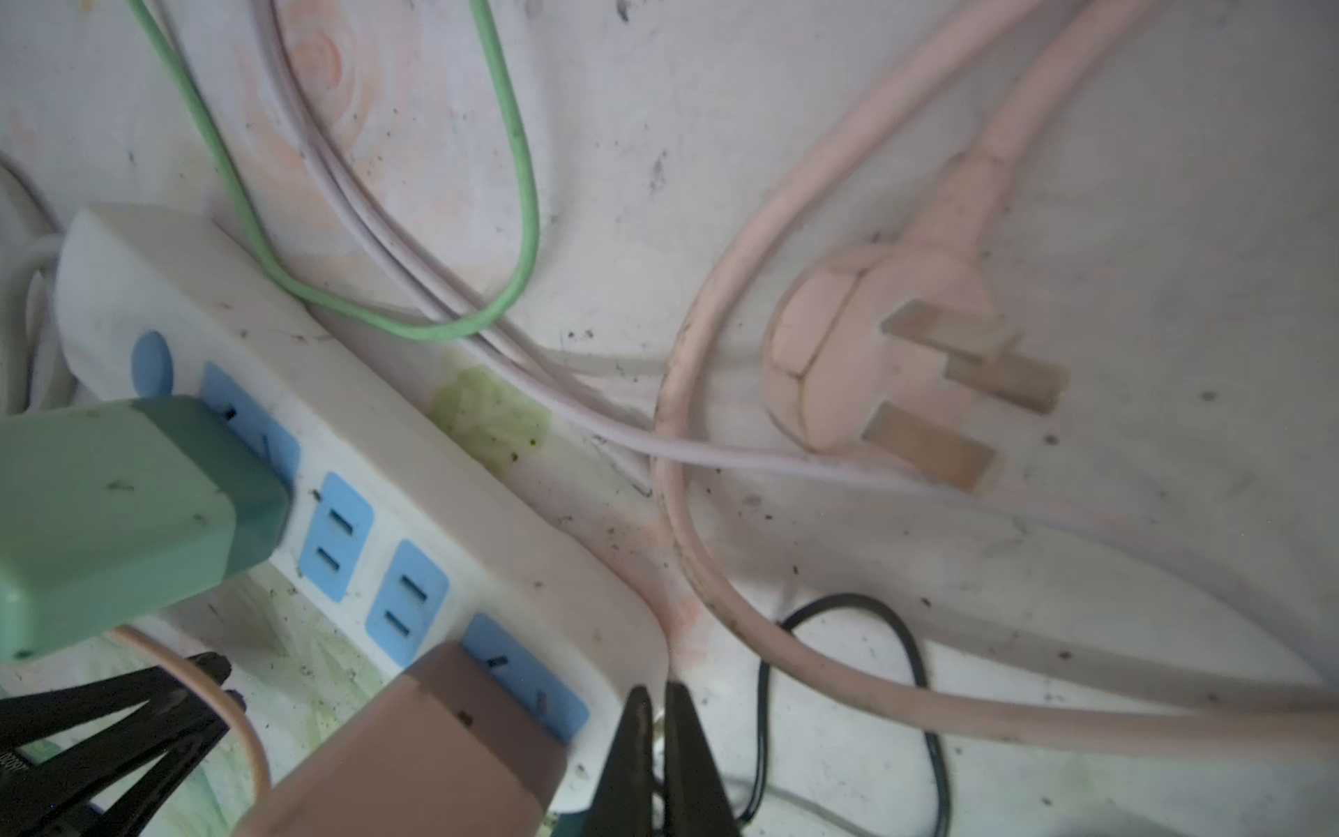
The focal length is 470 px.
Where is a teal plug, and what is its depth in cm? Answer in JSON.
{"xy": [141, 503], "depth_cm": 9.6}
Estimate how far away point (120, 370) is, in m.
0.128
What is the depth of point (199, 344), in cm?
11.6
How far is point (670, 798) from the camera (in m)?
0.064
